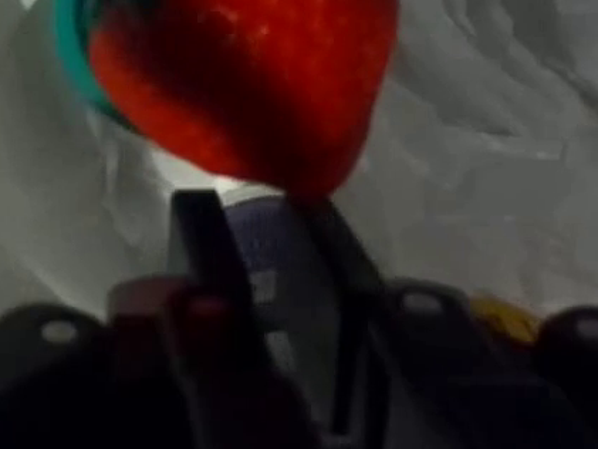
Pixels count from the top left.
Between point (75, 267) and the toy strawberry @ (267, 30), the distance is 0.106 m.
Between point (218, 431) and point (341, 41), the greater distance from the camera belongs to point (341, 41).
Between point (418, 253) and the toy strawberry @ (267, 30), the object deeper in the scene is point (418, 253).
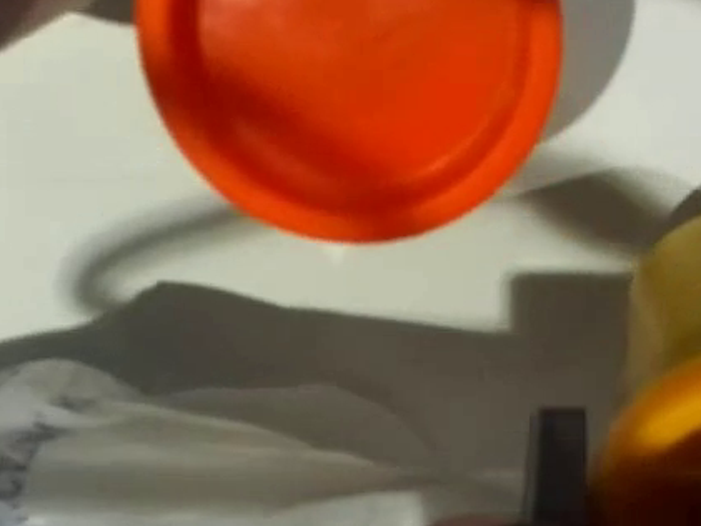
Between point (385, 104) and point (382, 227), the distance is 0.016 m.
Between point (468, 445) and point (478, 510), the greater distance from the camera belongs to point (468, 445).
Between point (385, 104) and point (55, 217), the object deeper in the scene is point (55, 217).
